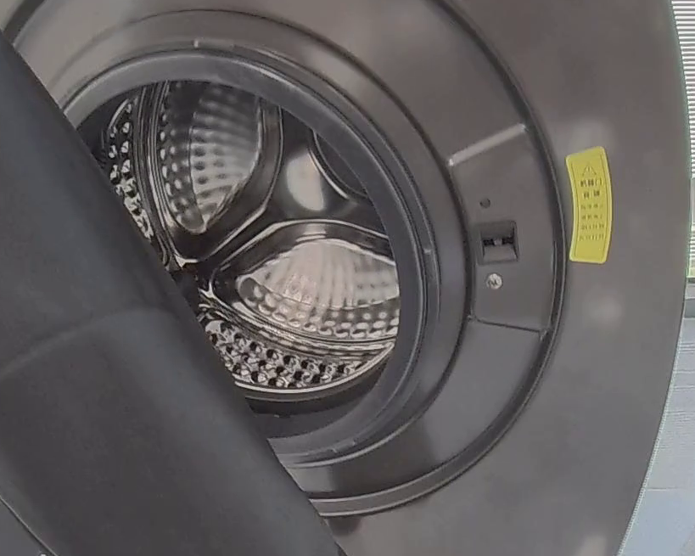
Prompt: What margin of depth does pixel x=464, y=407 have over pixel x=408, y=135 (cm)? A rough figure will do. Return JSON.
Response: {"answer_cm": 5}

Prompt: For this image, determine the depth of pixel x=569, y=318. Measure in cm. A rough figure will do. Return JSON.
Response: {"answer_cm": 24}

Prompt: What distance separates pixel x=535, y=205 from the camera (cm)? A rough figure will do. Return JSON.
Response: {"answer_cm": 22}

